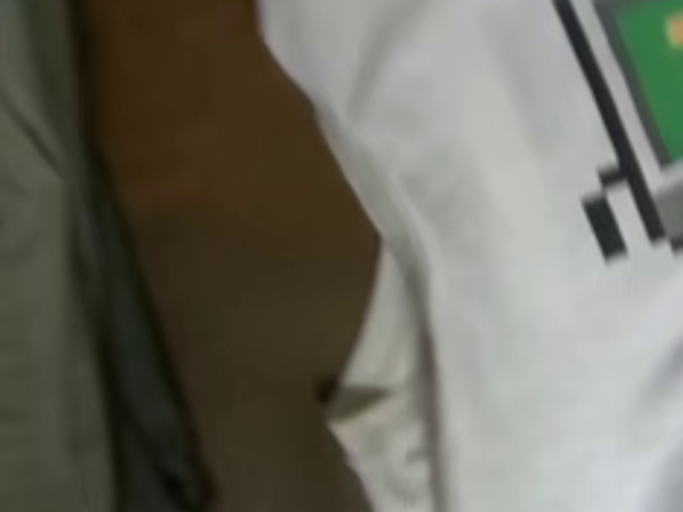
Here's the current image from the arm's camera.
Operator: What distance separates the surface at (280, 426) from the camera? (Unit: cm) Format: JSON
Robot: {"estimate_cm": 36.4}
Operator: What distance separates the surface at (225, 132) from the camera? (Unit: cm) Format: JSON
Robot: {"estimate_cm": 34.6}
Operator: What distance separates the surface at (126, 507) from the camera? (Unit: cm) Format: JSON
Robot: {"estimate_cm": 32.6}
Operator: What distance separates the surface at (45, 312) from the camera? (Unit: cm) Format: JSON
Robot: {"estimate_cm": 28.1}
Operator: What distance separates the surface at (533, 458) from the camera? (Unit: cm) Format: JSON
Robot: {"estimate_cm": 36.2}
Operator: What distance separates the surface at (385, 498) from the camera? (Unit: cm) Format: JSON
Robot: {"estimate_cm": 36.7}
